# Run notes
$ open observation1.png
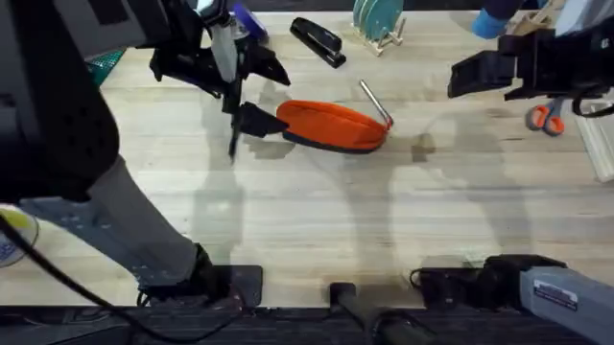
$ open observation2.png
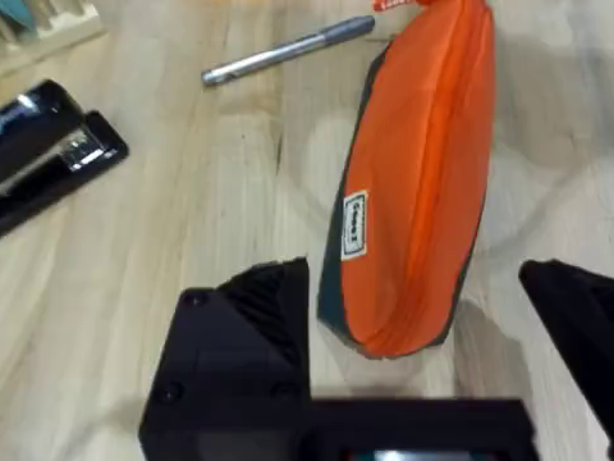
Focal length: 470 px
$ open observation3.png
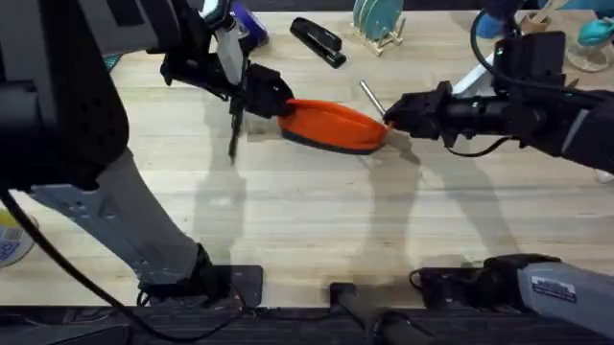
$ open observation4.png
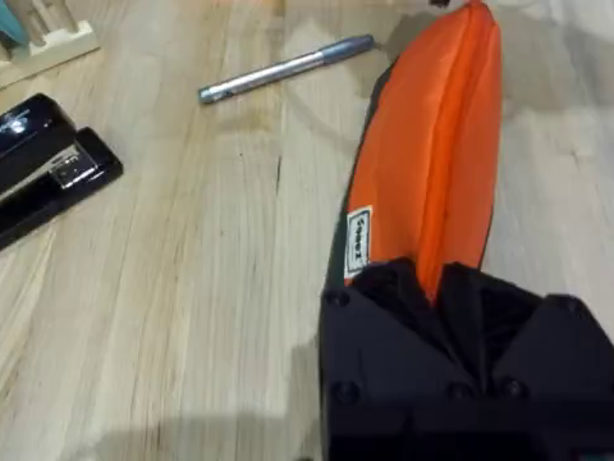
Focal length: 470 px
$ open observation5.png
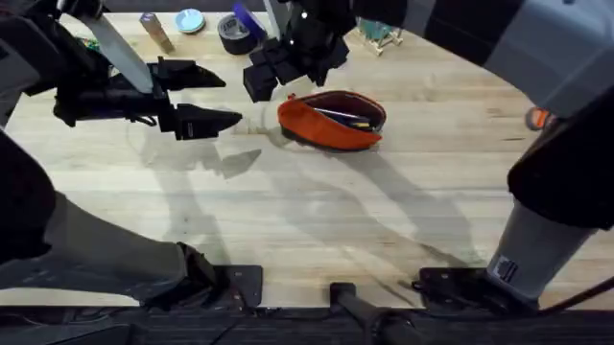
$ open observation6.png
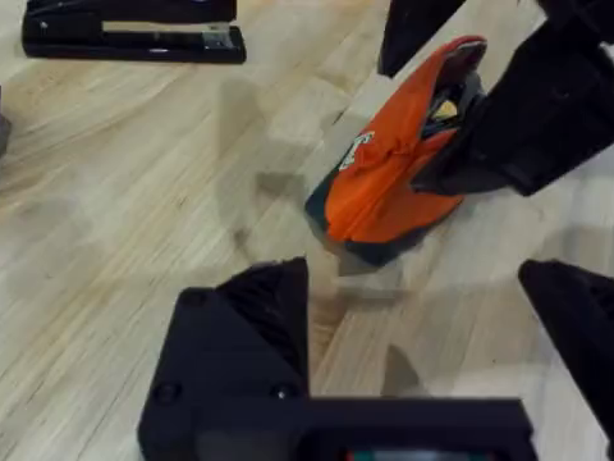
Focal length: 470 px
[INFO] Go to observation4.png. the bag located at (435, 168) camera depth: 8.6 inches
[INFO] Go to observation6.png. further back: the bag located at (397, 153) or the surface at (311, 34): The surface at (311, 34)
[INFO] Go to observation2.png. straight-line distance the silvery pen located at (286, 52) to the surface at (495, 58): 6.4 inches
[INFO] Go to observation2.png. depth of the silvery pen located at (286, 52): 13.9 inches
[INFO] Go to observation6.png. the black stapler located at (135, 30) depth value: 15.8 inches
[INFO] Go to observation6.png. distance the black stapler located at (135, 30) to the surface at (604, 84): 14.1 inches
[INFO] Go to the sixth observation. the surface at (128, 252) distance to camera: 12.5 inches
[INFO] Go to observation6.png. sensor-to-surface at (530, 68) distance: 8.1 inches
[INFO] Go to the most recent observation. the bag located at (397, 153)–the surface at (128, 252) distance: 7.6 inches
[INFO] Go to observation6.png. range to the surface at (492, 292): 14.8 inches
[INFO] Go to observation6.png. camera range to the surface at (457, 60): 15.0 inches
